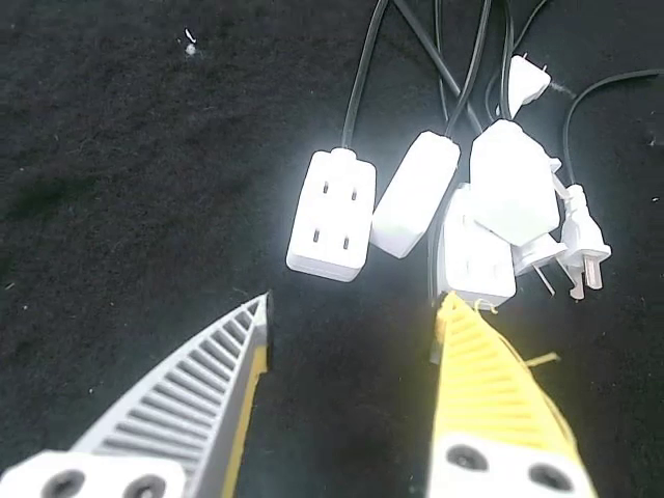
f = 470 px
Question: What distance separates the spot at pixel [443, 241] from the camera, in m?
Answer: Roughly 0.188 meters.

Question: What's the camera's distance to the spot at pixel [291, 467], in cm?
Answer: Roughly 16.8 centimeters.

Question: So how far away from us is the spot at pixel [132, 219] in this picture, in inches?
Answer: Roughly 7.5 inches.

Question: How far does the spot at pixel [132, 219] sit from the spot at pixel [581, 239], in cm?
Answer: Roughly 18.8 centimeters.

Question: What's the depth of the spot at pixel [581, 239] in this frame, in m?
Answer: Roughly 0.204 meters.

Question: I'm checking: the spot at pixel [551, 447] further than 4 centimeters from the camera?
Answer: Yep.

